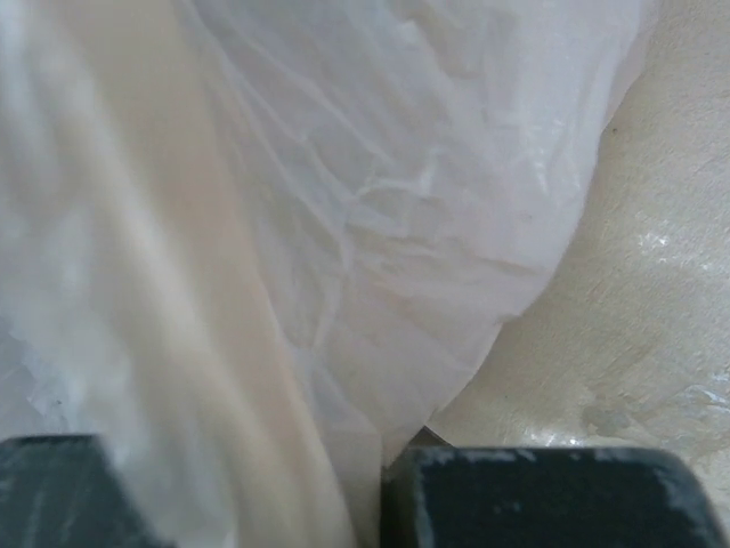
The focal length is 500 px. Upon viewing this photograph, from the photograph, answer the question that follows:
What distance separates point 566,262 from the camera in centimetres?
19.9

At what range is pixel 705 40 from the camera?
179 millimetres

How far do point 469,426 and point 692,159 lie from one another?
0.440 feet

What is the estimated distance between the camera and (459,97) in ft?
0.569

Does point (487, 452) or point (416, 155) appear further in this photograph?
point (416, 155)

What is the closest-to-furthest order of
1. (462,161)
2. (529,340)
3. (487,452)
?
(487,452) < (462,161) < (529,340)

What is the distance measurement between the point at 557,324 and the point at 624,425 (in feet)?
0.144

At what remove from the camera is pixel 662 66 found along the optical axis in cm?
18.5

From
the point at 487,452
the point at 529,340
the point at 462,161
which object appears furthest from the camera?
the point at 529,340

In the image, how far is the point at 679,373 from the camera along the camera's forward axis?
0.180 metres

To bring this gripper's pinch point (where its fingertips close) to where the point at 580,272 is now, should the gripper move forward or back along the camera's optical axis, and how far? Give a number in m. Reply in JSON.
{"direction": "forward", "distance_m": 0.049}

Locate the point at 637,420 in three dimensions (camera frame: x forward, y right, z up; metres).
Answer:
(0.185, 0.101, -0.055)

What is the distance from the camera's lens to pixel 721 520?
0.564 feet

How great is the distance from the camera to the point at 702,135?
7.02 inches

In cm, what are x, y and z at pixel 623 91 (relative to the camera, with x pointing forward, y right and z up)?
(18.6, 9.6, 6.8)

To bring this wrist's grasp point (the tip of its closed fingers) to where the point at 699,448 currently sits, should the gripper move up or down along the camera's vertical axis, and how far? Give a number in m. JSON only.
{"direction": "down", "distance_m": 0.033}

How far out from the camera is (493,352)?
212 mm

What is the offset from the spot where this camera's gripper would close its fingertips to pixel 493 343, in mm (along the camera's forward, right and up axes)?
(60, 60, -1)

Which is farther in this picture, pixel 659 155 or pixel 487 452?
pixel 659 155

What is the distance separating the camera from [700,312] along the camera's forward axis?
0.177m

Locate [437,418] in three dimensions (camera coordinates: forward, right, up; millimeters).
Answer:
(222, 32, -65)

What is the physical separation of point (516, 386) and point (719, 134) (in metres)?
0.118

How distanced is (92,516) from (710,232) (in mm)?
204

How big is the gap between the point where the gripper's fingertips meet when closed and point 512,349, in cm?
9.1

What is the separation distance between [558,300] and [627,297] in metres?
0.025

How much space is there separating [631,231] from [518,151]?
0.056 metres
